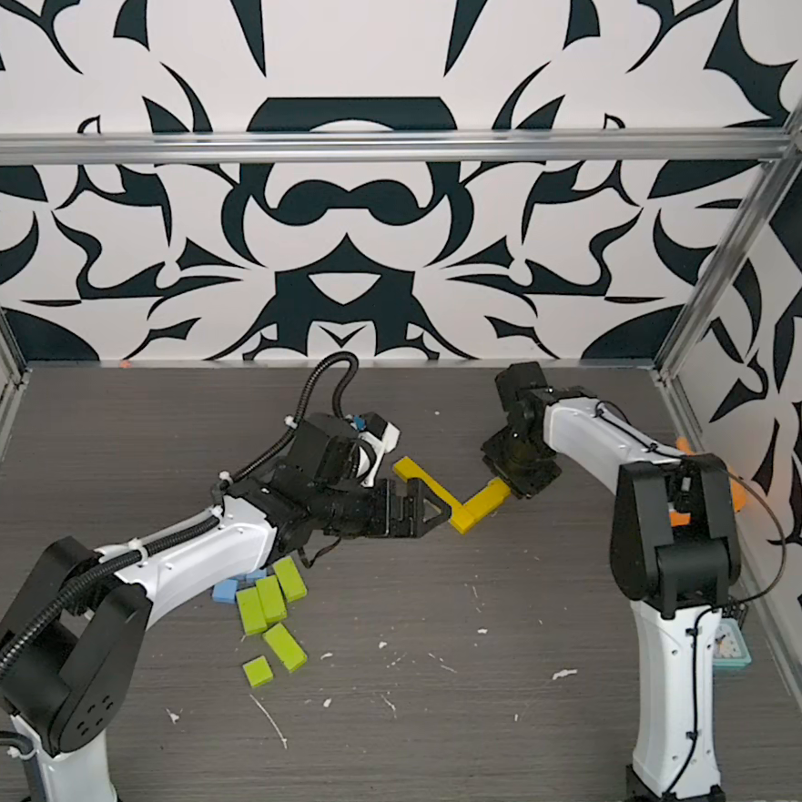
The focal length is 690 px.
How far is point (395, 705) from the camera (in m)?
0.862
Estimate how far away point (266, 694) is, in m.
0.872
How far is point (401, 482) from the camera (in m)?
1.074
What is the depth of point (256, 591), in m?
0.944
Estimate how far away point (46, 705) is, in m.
0.475
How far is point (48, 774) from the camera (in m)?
0.551
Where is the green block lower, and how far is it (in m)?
(279, 639), 0.902 m
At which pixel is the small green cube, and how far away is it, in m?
(258, 672), 0.877 m
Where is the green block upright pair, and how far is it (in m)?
(259, 606), 0.932 m
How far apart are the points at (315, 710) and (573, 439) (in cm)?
45.2
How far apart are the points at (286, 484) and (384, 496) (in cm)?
12.0
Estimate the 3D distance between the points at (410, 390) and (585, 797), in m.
0.677
